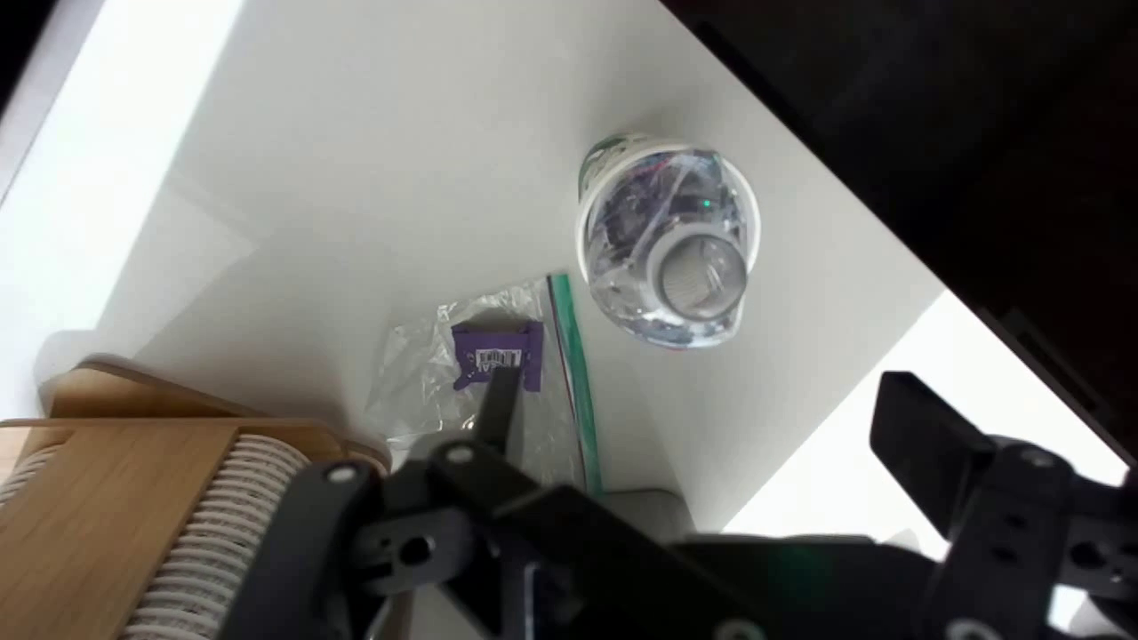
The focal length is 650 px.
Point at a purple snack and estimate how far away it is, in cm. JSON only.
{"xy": [487, 349], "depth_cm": 43.4}
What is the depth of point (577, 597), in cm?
8.2
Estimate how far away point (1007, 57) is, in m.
1.28
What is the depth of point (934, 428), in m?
0.13
